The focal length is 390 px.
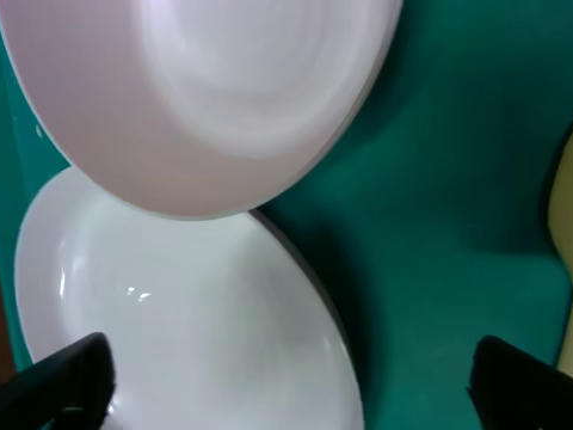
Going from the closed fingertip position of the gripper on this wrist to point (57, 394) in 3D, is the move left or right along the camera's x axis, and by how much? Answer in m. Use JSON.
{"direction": "left", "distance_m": 0.045}

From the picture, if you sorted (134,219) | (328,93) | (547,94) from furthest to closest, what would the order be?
(134,219), (328,93), (547,94)

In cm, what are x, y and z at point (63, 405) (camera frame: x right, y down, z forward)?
(-4.4, 3.8, 7.6)

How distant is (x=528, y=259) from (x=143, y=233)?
0.154 meters

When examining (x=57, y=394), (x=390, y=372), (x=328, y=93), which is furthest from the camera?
(x=390, y=372)

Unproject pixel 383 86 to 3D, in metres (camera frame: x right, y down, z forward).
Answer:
(0.031, -0.041, 0.122)

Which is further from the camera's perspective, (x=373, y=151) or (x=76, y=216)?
(x=76, y=216)

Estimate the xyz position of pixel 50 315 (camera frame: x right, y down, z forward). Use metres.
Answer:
(-0.128, 0.055, 0.211)

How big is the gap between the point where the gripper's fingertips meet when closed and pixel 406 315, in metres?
0.061

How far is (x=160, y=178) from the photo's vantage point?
0.433 ft

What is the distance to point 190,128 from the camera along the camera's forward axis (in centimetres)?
14.9

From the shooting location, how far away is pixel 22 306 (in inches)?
7.99

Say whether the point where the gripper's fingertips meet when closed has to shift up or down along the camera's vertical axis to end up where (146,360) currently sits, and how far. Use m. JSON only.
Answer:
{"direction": "down", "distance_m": 0.042}

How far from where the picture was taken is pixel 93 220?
19.1 cm

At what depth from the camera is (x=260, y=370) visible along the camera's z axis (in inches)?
6.78

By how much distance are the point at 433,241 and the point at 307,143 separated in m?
0.053

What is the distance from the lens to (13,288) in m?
0.222

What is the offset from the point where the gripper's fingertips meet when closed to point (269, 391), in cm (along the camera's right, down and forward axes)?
(-0.9, 4.4, 7.8)

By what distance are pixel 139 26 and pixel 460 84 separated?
119mm

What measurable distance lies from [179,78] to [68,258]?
120 millimetres

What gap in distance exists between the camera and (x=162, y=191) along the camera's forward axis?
12.7cm

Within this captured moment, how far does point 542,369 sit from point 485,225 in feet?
0.184

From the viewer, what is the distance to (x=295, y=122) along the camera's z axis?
133mm

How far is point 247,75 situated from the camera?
0.138 m

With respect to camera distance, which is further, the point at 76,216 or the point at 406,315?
the point at 76,216

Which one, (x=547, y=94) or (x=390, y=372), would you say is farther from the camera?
(x=390, y=372)

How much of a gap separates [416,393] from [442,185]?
0.262 feet
